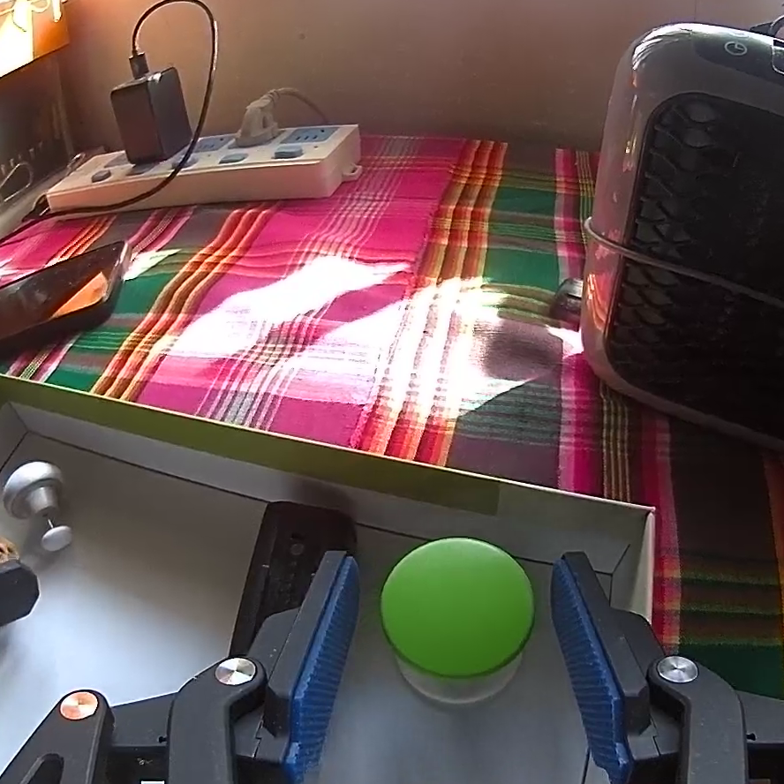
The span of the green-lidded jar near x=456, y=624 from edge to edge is 3 centimeters.
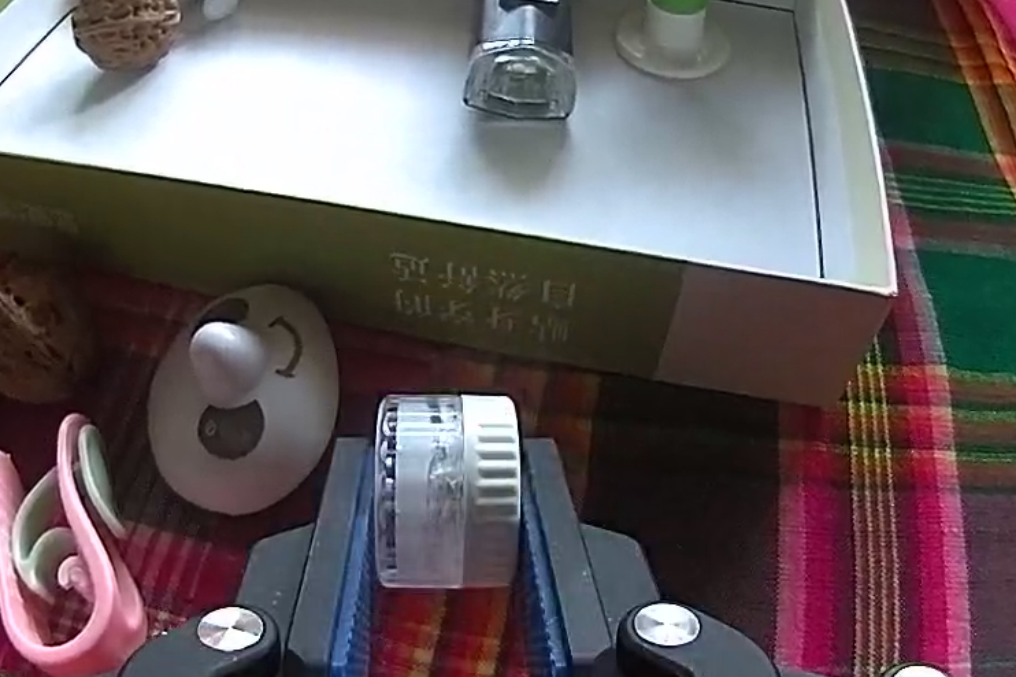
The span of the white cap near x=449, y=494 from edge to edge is 2 centimeters.
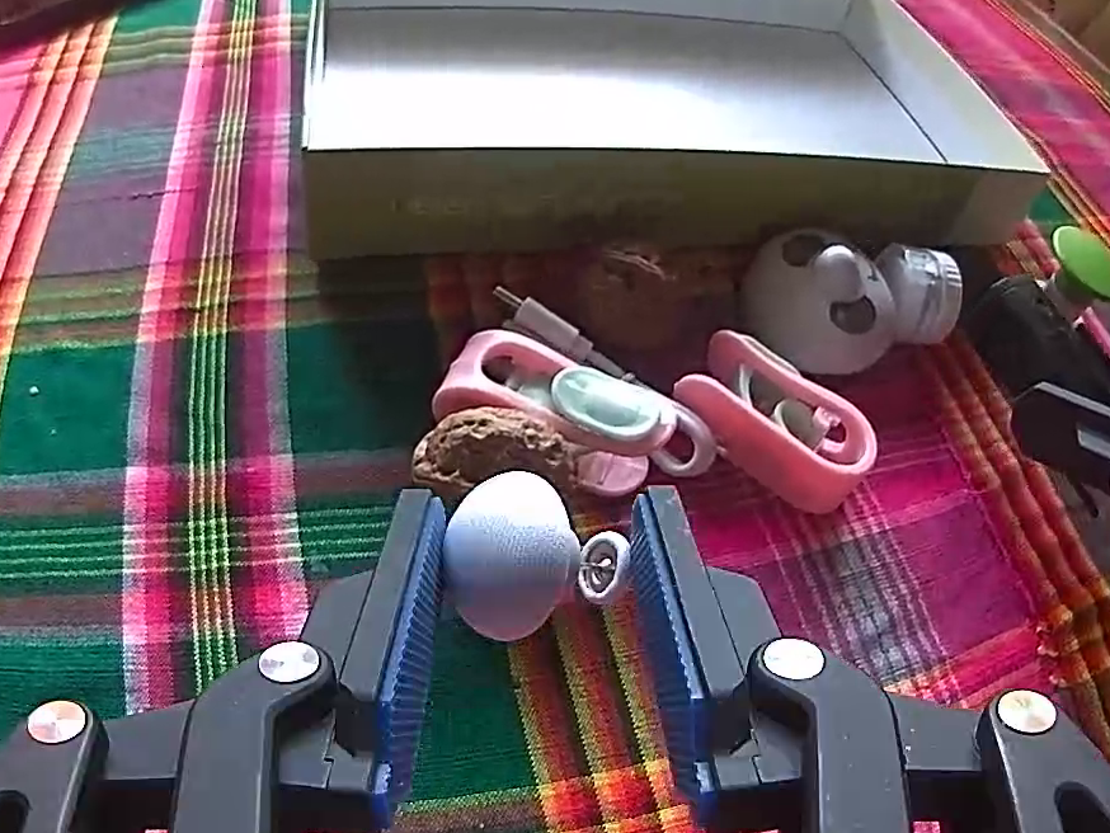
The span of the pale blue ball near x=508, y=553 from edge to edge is 2 centimeters.
